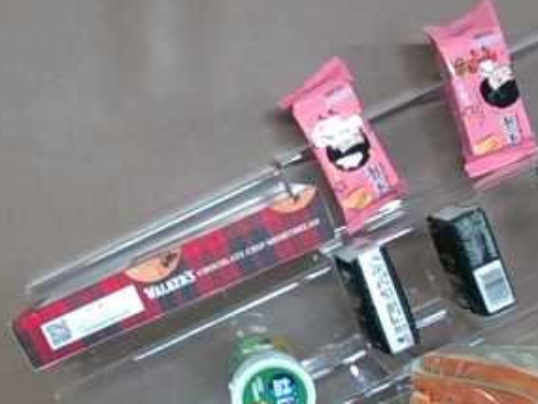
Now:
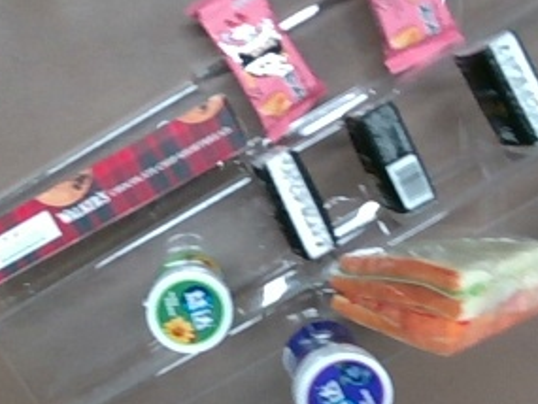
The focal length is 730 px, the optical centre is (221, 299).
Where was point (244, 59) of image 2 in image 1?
[333, 153]
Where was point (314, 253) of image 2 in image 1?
[395, 349]
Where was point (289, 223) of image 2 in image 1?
[375, 318]
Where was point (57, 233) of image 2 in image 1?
[141, 307]
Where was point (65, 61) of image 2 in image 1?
[151, 138]
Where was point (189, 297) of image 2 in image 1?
[276, 384]
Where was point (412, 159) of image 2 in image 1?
[497, 265]
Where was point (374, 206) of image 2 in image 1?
[444, 303]
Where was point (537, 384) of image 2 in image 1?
out of view
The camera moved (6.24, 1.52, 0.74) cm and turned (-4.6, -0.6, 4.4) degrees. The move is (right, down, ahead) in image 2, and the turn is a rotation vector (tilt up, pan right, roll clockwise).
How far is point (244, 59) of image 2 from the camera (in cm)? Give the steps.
Same point in image 1: (333, 153)
Lens distortion: small
Without the rotation = (333, 153) rotated by (4.6, 0.6, -4.4) degrees = (329, 82)
Shift in x = 329 - 244 = 85 px
Pixels from centre = 329 - 221 = 108 px
Depth = (focal length · move right - pixels from centre · move ahead) / shift = (730 · 6.24 - 108 · 0.74) / 85 = (4555.2 - 79.92) / 85 = 4475.28 / 85 = 52.7 cm
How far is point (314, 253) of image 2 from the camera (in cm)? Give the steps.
Same point in image 1: (395, 349)
Lens distortion: small
Without the rotation = (395, 349) rotated by (4.6, 0.6, -4.4) degrees = (404, 277)
Shift in x = 404 - 314 = 90 px
Pixels from centre = 404 - 221 = 183 px
Depth = (focal length · move right - pixels from centre · move ahead) / shift = (730 · 6.24 - 183 · 0.74) / 90 = (4555.2 - 135.42) / 90 = 4419.78 / 90 = 49.1 cm
